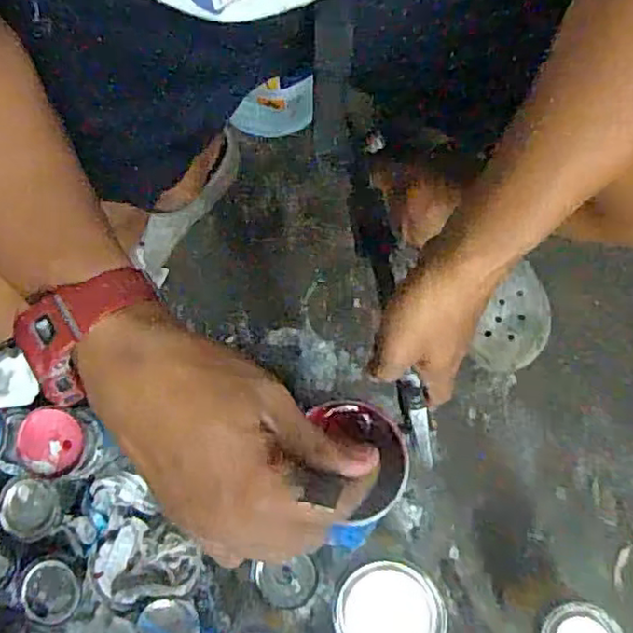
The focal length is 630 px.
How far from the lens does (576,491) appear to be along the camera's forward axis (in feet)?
2.661

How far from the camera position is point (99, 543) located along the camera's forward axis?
0.737 metres

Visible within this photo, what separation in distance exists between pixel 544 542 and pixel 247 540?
0.596 m

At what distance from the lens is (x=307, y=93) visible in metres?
0.719

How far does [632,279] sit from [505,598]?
1.300 ft

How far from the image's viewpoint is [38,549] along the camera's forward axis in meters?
0.707

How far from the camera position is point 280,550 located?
1.061 ft

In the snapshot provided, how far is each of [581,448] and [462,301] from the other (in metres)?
0.472

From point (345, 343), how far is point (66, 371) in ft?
1.759

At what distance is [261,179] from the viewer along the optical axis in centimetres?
80.9

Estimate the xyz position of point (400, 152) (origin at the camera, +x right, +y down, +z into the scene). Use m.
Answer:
(0.077, -0.159, 0.615)

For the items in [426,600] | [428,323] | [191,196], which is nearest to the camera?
[428,323]

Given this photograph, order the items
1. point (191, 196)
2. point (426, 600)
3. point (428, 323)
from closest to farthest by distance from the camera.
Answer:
point (428, 323) < point (426, 600) < point (191, 196)

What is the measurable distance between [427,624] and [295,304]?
0.373 meters

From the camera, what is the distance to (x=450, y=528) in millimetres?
808

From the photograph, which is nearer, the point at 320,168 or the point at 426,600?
the point at 426,600

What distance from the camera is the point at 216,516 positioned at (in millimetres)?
292

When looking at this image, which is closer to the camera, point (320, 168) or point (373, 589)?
point (373, 589)

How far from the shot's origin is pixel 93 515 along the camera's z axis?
2.435 ft

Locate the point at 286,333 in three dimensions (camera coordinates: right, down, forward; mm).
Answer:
(-42, 19, 812)

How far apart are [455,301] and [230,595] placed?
0.525 meters

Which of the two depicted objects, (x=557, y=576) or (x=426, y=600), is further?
(x=557, y=576)

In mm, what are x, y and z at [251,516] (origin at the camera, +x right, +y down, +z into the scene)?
(-31, 88, 288)
